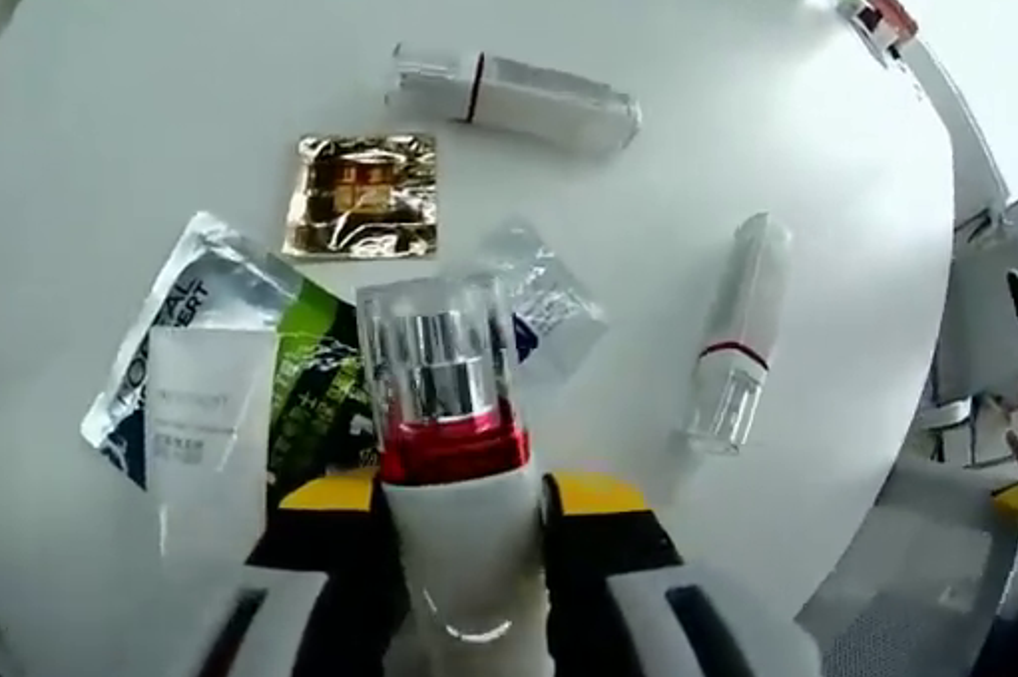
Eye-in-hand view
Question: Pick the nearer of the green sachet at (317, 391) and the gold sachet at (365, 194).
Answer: the green sachet

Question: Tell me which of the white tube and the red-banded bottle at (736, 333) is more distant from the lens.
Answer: the red-banded bottle

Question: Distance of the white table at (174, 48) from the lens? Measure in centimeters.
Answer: about 19.7 cm

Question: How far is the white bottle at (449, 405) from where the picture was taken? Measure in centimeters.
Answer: about 9.2 cm

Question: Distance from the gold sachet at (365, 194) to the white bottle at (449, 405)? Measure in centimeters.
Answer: about 11.5 cm

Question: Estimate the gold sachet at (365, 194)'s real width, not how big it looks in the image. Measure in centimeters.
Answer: about 6.5 cm

